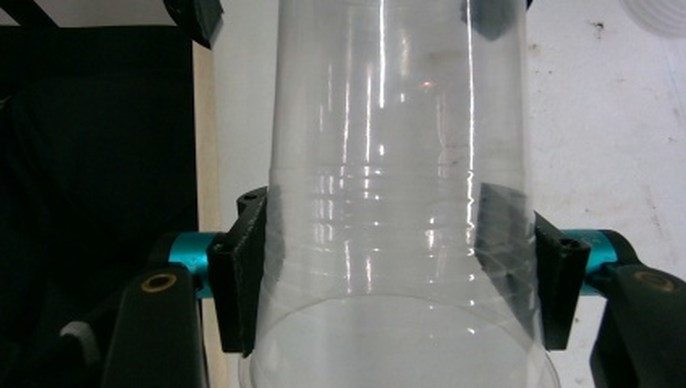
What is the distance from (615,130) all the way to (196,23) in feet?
0.819

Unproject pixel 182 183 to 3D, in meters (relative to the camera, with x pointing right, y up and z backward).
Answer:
(-0.157, 0.010, -0.344)

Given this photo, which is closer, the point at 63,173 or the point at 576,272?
the point at 576,272

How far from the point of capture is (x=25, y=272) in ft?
1.000

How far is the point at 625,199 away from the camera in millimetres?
214

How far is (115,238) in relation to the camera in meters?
0.336

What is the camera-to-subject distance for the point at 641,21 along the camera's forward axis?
0.235 m

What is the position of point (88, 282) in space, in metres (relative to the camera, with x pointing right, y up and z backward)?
(-0.232, -0.081, -0.319)

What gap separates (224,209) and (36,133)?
257mm

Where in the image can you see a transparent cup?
(397, 201)

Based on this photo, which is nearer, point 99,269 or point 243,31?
point 243,31

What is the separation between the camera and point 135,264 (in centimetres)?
34.0

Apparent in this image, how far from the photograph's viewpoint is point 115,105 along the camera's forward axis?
344 millimetres

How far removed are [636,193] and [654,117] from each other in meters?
0.054

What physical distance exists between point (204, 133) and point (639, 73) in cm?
28.5

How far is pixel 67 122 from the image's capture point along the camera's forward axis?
33.4cm

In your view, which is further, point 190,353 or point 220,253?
point 220,253

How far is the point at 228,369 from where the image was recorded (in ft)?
0.629
